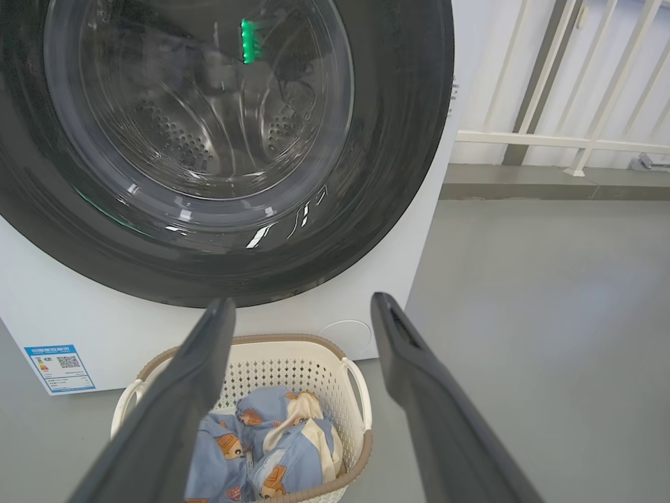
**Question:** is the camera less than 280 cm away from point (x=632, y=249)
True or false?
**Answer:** true

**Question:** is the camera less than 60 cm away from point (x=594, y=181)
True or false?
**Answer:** false

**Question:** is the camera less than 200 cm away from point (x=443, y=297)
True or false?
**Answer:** true

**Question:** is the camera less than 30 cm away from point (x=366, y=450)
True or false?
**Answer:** false

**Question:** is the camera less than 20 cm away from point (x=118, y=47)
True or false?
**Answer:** false

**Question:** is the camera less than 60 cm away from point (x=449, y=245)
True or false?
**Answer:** false

